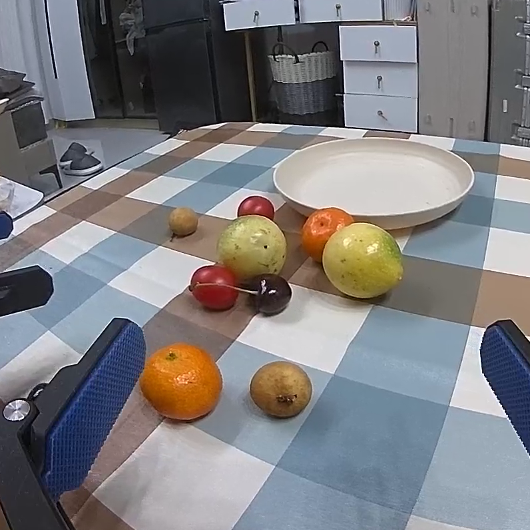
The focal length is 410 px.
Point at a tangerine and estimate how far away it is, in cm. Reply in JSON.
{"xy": [180, 382], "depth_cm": 17.2}
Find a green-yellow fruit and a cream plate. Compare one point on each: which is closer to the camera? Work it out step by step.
Green-yellow fruit: pixel (361, 256), depth: about 24.3 cm
Cream plate: pixel (391, 184), depth: about 41.7 cm
Compare the depths: 24.3 < 41.7
Closer to the camera: green-yellow fruit
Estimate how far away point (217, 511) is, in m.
0.14
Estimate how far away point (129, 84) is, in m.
2.50
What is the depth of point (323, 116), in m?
1.97
